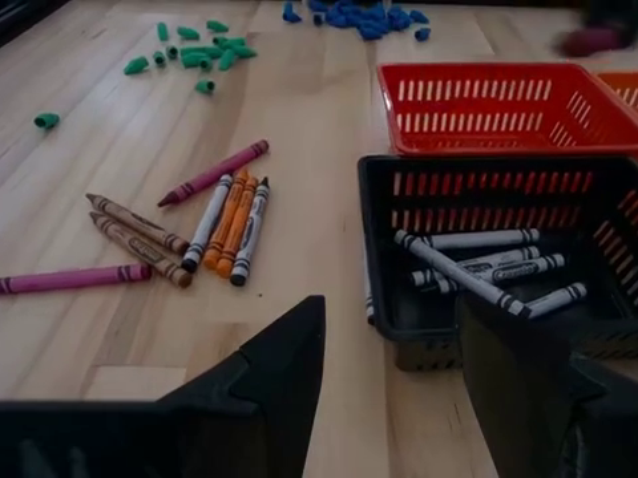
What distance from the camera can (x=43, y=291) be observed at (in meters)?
0.246

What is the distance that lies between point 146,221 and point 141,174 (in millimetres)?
62

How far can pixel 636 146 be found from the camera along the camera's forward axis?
8.74 inches

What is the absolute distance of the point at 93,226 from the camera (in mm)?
281

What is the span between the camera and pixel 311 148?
336 millimetres

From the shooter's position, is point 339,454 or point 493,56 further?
point 493,56

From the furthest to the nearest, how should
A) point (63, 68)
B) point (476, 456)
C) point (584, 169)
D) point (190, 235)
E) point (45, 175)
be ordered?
point (63, 68) → point (45, 175) → point (190, 235) → point (584, 169) → point (476, 456)

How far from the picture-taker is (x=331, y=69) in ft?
1.423

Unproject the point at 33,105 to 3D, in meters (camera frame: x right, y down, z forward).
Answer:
(-0.244, -0.115, 0.393)

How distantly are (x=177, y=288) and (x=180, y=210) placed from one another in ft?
0.218

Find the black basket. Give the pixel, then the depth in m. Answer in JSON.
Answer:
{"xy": [556, 264], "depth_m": 0.232}

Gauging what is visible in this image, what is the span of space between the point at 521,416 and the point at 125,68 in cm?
47.4

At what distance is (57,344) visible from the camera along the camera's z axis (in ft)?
0.726

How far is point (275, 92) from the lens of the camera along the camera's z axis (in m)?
0.401

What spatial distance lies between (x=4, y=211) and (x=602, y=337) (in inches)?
13.70

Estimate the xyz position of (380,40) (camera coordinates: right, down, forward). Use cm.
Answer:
(7.1, -22.6, 48.5)

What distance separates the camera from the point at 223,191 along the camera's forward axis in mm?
289

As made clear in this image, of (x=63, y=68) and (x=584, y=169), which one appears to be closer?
(x=584, y=169)
